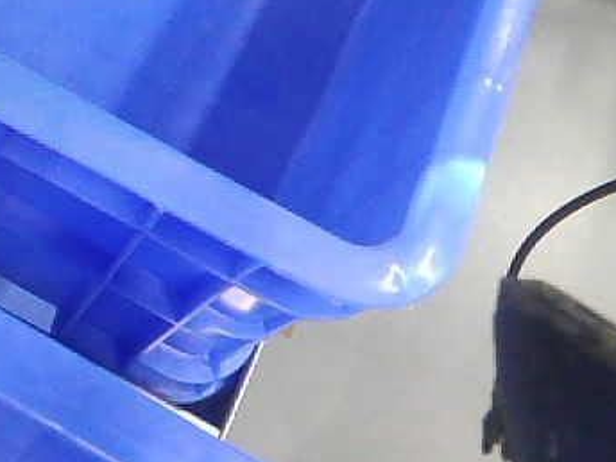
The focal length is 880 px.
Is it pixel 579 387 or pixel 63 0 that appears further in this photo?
pixel 63 0

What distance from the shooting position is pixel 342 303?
0.208m

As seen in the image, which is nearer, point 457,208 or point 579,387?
point 579,387

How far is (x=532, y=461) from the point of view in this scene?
0.370 ft

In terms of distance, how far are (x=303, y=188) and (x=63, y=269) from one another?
4.79 inches

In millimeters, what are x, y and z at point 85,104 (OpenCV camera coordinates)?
(-51, -28, 195)

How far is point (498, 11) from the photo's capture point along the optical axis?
0.256m

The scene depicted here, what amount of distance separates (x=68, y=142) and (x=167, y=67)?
209 mm

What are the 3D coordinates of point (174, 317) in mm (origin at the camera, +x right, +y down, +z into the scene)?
(-41, 27, 271)

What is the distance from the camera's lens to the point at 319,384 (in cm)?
138.3

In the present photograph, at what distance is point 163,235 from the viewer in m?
0.217

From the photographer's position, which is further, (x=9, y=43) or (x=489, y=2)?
(x=9, y=43)

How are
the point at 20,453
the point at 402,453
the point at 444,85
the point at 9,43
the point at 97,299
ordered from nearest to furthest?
1. the point at 20,453
2. the point at 444,85
3. the point at 97,299
4. the point at 9,43
5. the point at 402,453

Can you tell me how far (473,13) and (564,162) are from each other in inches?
58.74

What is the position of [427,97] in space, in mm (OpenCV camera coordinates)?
(34, -39, 259)

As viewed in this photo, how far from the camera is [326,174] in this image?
33.6 centimetres

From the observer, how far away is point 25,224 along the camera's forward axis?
254 millimetres

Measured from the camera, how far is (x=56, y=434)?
0.575 ft

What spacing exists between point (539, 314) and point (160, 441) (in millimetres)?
98

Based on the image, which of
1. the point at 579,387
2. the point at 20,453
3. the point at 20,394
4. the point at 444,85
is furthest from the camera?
the point at 444,85

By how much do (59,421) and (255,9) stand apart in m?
0.289

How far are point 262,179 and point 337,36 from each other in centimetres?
9.3

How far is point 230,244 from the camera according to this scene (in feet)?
0.654
